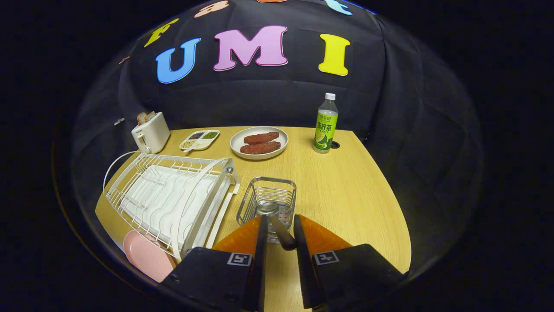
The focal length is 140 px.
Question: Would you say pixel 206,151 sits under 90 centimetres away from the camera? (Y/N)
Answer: Y

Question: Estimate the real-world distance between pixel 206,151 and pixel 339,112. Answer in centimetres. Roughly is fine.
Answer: 68 centimetres

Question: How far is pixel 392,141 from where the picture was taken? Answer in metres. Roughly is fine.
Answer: 0.61 metres

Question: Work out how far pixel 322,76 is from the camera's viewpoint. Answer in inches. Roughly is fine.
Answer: 22 inches

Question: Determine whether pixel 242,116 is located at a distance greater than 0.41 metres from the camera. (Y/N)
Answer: Y

